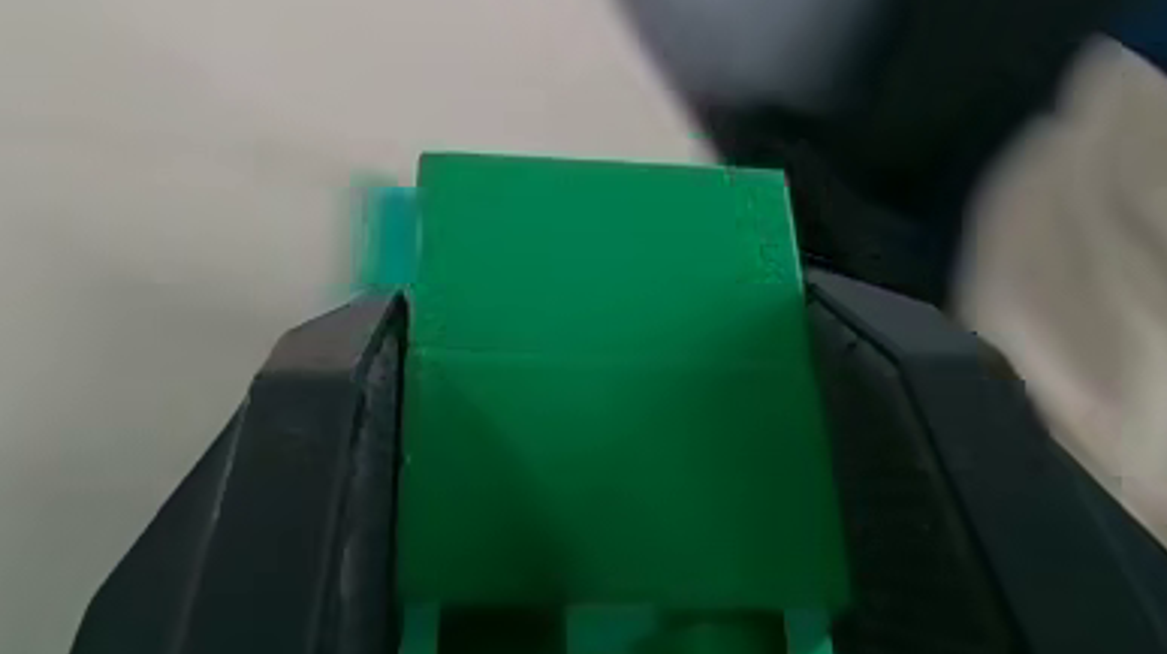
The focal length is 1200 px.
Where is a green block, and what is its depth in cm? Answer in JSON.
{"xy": [613, 423], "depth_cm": 8.8}
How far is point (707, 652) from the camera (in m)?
0.085
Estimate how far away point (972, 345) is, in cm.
8.1
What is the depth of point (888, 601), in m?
0.075
